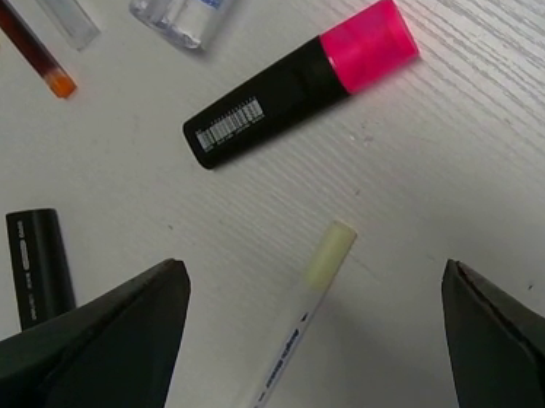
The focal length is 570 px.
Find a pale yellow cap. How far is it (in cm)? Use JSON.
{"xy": [332, 249], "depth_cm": 25.3}
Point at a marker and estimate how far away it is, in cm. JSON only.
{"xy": [303, 300], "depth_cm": 26.0}
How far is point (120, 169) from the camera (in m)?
0.270
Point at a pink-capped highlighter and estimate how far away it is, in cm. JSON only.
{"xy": [346, 60], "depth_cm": 22.6}
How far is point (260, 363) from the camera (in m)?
0.269
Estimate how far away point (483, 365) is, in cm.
11.3
